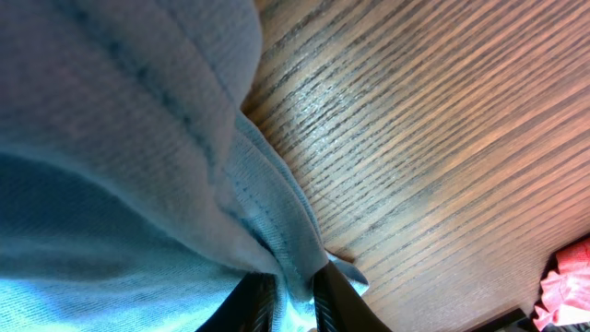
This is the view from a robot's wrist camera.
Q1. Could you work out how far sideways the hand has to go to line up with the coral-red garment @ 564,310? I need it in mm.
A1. 208 mm right

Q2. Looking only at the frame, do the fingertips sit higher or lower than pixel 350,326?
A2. higher

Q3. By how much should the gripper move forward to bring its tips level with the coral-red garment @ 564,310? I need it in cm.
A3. 9.1 cm

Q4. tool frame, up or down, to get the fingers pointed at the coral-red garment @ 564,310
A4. down

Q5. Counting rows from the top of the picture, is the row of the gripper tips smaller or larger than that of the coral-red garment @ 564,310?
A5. smaller

